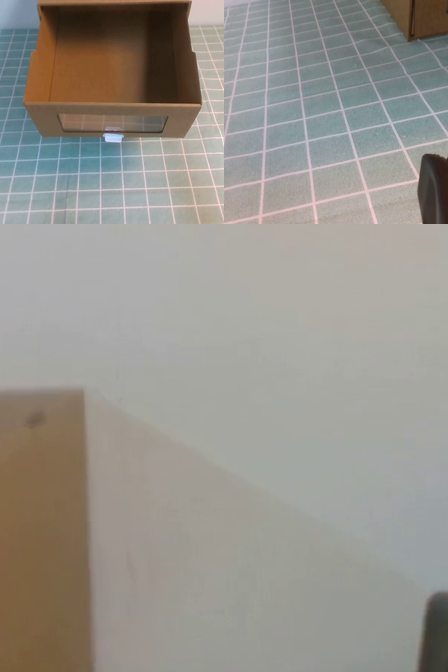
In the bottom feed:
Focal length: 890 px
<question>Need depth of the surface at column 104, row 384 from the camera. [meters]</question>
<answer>0.747 meters</answer>
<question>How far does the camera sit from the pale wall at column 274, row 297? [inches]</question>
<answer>28.8 inches</answer>
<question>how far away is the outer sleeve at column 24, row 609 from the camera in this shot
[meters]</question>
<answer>0.549 meters</answer>
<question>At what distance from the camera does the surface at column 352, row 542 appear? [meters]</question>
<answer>0.776 meters</answer>
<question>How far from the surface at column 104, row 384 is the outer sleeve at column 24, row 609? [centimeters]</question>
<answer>25.3 centimeters</answer>
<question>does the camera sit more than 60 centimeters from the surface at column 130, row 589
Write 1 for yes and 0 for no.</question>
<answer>1</answer>
